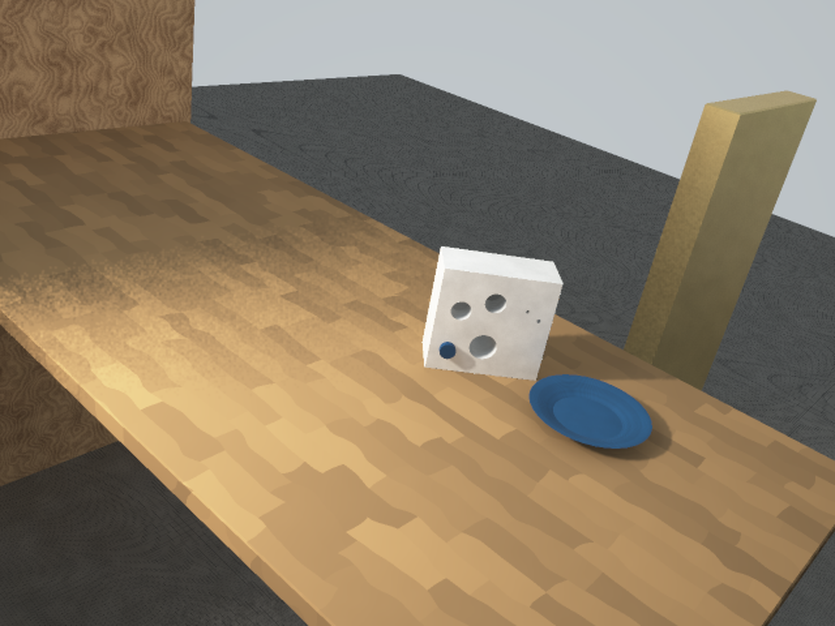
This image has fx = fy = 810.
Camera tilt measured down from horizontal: 28 degrees
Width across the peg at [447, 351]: 2.4 centimetres
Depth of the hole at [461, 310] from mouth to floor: 3.0 centimetres
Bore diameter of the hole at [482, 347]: 4.0 centimetres
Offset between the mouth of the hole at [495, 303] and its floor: 3.9 centimetres
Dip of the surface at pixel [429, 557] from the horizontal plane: 0 degrees
